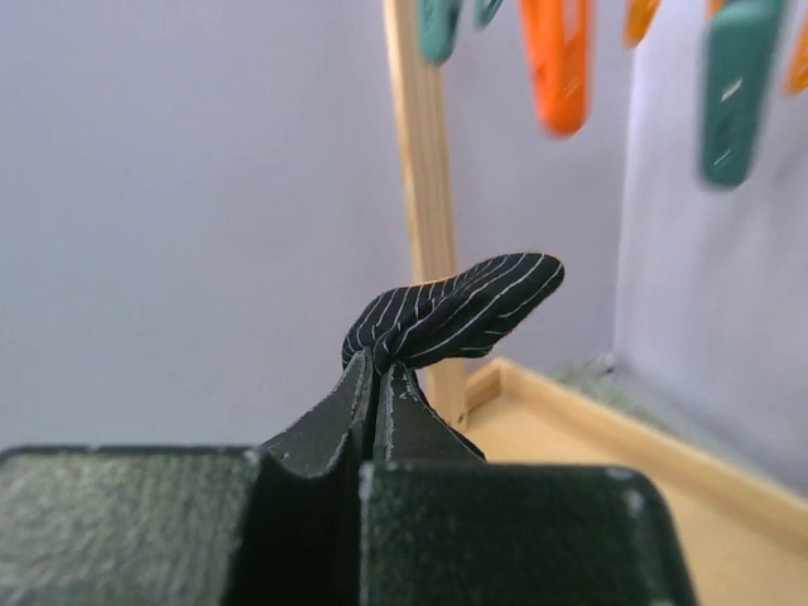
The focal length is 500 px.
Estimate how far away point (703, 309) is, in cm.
57.4
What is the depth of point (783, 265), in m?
0.475
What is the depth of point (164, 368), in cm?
50.9
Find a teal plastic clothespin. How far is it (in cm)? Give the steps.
Position in the image: (745, 30)
Opposite edges: (705, 83), (766, 95)
Span in pixels = sqrt((766 - 705)^2 + (95 - 83)^2) = 62 px
Physical span: about 1.7 cm
Distance = focal length * physical span / span in pixels = 500 * 1.7 / 62 = 13.7 cm
